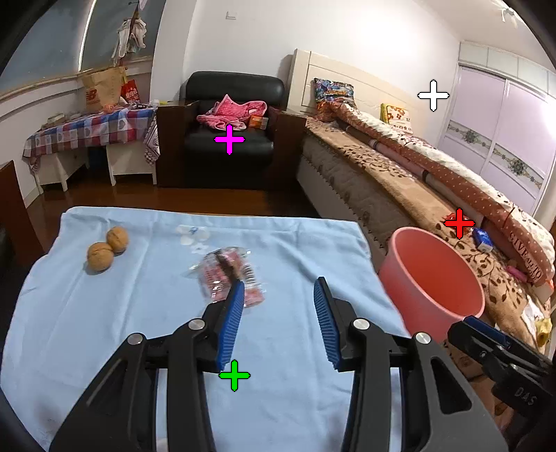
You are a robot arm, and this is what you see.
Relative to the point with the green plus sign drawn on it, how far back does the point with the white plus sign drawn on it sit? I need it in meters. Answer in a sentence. Along the optical axis, the point with the white plus sign drawn on it is offset behind the point with the green plus sign drawn on it by 1.613 meters.
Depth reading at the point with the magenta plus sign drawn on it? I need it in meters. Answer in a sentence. In this image, the depth of the point with the magenta plus sign drawn on it is roughly 1.159 meters.
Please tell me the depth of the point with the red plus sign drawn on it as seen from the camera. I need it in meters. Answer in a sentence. The point with the red plus sign drawn on it sits 0.436 meters from the camera.
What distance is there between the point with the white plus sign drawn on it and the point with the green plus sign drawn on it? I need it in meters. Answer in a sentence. The 3D distance between the point with the white plus sign drawn on it and the point with the green plus sign drawn on it comes to 3.151 meters.
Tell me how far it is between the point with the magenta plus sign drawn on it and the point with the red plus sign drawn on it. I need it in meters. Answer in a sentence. From the point with the magenta plus sign drawn on it to the point with the red plus sign drawn on it it is 1.184 meters.
